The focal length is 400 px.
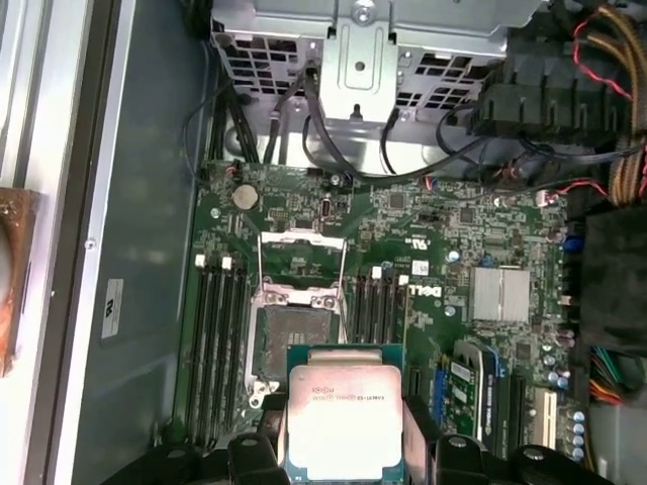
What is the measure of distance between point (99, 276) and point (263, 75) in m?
0.21

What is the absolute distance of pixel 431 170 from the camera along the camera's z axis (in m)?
0.32

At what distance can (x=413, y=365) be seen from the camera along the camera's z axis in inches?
12.45

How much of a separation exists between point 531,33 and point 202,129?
0.812 feet

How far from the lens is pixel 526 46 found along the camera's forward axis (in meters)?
0.26

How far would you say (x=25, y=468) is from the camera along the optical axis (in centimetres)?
16.3

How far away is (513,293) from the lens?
0.31 m

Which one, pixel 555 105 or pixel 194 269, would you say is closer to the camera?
pixel 555 105

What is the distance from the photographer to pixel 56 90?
1.168 ft

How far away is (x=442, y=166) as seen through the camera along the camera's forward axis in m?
0.32

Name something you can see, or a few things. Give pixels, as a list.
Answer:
- socket [288,338]

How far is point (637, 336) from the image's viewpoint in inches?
9.74

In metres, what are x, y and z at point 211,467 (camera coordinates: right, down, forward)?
(-0.028, 0.057, 0.102)

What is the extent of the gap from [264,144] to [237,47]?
0.09m

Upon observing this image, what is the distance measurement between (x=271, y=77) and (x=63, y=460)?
275 mm

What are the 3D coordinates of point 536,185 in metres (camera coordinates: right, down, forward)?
(0.178, -0.051, 0.331)

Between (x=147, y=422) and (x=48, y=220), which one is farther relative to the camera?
(x=48, y=220)

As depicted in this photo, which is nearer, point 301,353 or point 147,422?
point 301,353
